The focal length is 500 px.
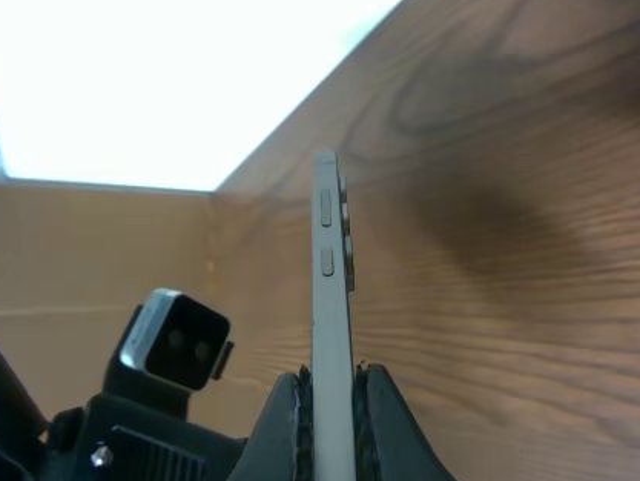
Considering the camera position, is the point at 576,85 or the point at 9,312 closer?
the point at 576,85

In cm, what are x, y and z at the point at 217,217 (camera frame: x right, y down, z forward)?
(-19.1, -4.3, 92.7)

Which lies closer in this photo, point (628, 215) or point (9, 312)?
point (628, 215)

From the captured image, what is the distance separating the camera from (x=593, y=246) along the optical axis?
0.273m

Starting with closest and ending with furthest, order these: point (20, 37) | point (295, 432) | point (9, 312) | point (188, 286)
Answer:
point (295, 432) → point (20, 37) → point (9, 312) → point (188, 286)

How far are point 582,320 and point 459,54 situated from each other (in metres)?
0.209

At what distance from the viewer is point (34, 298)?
800mm

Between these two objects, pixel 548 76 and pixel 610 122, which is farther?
pixel 548 76

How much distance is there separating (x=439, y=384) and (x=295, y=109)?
1.275ft

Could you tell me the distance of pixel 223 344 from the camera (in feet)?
0.879

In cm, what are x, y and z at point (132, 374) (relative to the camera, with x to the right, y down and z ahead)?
(-8.8, 6.3, 23.4)

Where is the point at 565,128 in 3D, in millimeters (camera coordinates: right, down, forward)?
(144, -66, 289)

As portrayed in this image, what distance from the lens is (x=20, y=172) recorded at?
0.822 m

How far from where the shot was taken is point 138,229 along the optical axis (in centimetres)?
90.3

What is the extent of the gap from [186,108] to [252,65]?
137 millimetres

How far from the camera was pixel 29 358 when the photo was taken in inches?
30.80

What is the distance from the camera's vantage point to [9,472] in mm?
236

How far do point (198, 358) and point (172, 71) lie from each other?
1.267 feet

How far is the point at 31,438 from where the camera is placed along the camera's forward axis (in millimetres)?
248

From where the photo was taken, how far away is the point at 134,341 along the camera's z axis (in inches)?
9.57

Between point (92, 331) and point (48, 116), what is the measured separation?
0.372 meters

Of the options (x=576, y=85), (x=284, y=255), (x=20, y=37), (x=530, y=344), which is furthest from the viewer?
(x=284, y=255)

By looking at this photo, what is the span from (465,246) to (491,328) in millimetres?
60
